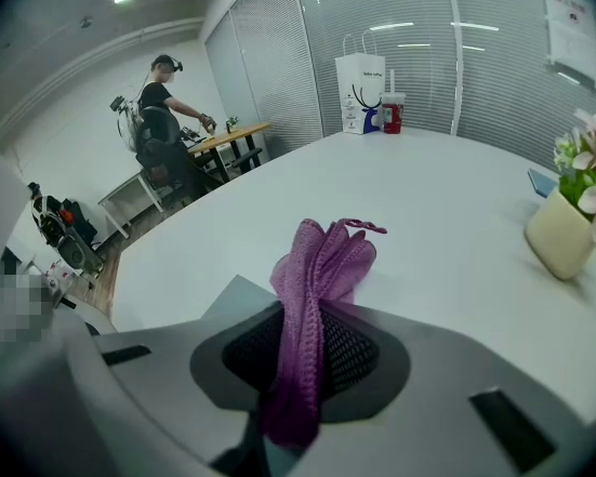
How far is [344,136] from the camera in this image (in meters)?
0.510

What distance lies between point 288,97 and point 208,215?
1829mm

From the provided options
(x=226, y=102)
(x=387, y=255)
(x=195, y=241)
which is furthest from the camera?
(x=226, y=102)

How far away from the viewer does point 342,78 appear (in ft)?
1.327

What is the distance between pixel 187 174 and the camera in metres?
0.431

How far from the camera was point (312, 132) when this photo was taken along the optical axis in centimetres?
150.0

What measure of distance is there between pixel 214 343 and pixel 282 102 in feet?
6.955

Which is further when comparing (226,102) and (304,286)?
(226,102)

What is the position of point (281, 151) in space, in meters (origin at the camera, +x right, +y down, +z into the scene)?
(-0.229, -1.179, 2.047)

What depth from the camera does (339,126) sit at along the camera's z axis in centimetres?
125.3

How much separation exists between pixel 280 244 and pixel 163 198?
368.6 cm

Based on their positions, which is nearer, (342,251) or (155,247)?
(342,251)

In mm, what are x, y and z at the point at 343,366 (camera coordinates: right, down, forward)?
(22, 64, 70)

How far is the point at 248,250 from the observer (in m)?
0.204

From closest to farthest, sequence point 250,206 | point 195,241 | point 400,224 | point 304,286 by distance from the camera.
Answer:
1. point 304,286
2. point 400,224
3. point 195,241
4. point 250,206

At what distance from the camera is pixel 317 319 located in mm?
91

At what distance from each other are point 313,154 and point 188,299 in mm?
434

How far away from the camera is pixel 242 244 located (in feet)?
0.700

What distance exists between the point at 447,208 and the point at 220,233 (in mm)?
340

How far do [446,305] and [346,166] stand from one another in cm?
30.6

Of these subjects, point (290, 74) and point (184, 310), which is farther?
point (290, 74)

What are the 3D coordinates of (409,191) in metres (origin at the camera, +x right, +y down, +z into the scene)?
(0.175, -0.070, 0.219)

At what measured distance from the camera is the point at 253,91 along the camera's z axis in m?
1.633
